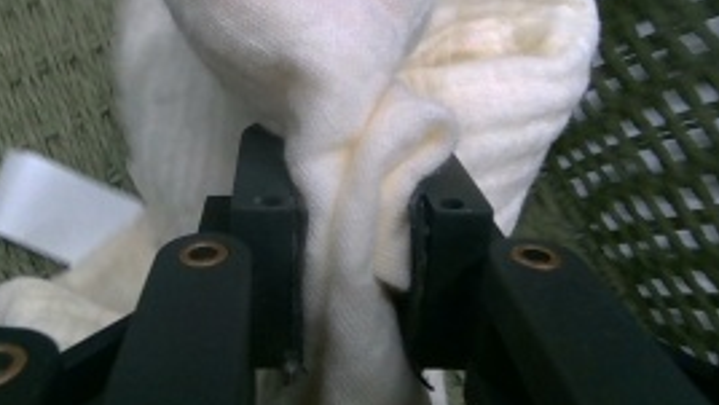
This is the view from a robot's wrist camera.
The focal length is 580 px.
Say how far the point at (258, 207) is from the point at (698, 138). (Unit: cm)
14.1 centimetres
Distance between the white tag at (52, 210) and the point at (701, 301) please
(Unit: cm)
21.8 centimetres
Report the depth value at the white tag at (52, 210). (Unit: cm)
19.3 centimetres
